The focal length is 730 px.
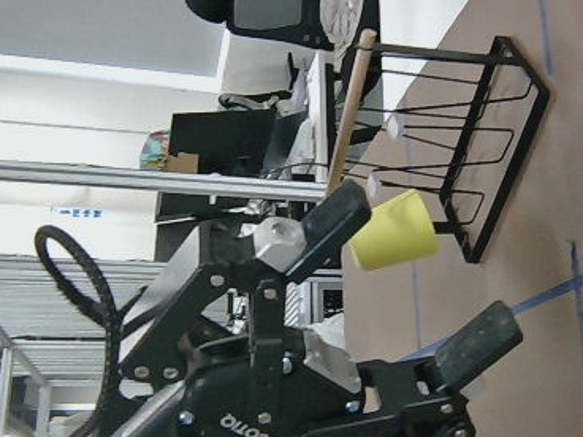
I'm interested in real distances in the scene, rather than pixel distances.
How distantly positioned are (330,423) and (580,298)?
0.296m

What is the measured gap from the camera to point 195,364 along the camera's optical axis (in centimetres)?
30.5

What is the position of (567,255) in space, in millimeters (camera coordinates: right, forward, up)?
(213, 547, -29)

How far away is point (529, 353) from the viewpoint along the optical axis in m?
0.581

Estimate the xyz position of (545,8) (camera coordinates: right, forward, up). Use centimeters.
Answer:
(21.6, 61.1, 17.9)

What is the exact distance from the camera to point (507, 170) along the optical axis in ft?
2.042

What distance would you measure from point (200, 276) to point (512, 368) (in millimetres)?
393

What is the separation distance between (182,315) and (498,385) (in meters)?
0.405

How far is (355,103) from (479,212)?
198 millimetres

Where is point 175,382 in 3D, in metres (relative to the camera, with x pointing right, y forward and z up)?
(-0.048, 0.308, -0.068)

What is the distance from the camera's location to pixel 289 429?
0.304m

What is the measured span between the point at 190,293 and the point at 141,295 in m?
0.041

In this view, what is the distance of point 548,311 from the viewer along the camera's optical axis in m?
0.564

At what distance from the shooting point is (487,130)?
0.685 metres

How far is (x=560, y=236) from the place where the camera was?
56.1 cm

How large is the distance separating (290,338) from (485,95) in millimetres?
463

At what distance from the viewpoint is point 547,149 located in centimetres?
58.9

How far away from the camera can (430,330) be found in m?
0.753
